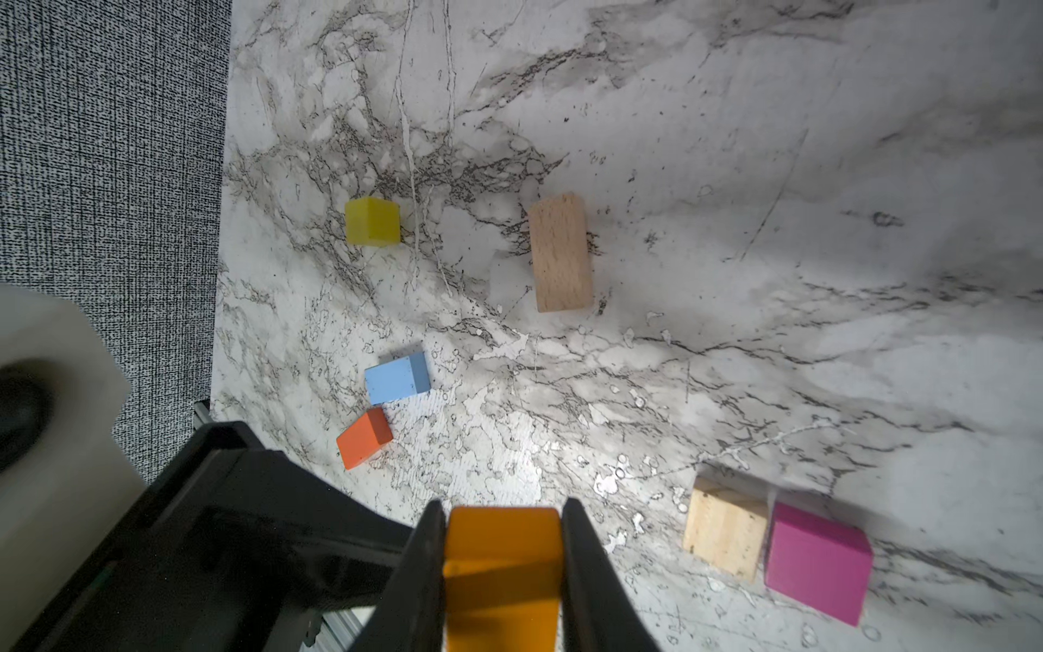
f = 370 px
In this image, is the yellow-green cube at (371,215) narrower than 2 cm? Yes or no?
No

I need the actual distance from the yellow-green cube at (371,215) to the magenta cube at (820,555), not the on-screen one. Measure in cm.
30.3 cm

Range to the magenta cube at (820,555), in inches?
5.6 in

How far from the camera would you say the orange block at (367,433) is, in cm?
31.0 cm

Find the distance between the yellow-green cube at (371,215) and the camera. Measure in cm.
27.4 cm

